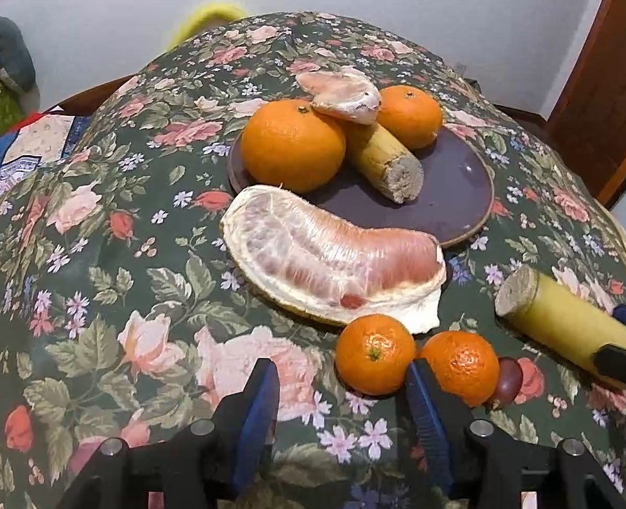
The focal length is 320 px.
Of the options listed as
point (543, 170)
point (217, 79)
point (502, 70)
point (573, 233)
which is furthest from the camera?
point (502, 70)

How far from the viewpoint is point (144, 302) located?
0.489 feet

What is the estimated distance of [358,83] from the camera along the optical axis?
20.3 centimetres

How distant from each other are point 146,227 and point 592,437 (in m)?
0.29

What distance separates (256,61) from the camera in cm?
39.9

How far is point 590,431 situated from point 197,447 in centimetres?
18.7

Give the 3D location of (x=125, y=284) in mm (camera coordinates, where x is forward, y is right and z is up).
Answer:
(153, -102, -14)

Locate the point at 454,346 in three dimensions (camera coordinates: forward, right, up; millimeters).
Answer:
(113, 55, -35)

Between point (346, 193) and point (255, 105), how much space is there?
171 mm

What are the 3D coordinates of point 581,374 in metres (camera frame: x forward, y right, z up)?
(0.129, 0.156, -0.067)

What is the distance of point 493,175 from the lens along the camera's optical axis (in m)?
0.25

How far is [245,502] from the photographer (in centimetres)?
9.0

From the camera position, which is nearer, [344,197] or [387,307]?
[387,307]

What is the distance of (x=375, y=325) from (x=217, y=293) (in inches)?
3.21

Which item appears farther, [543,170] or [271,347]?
[543,170]

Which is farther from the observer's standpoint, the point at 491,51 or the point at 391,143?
the point at 491,51

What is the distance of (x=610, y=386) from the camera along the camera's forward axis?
0.12 metres

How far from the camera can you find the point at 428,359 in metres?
0.12

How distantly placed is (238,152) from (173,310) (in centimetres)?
12.3

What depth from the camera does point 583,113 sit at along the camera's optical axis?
1376 mm

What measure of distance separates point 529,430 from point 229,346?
0.486ft

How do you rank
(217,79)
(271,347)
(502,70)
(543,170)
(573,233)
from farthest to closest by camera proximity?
(502,70) → (217,79) → (543,170) → (573,233) → (271,347)

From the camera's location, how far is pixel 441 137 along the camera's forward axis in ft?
0.84
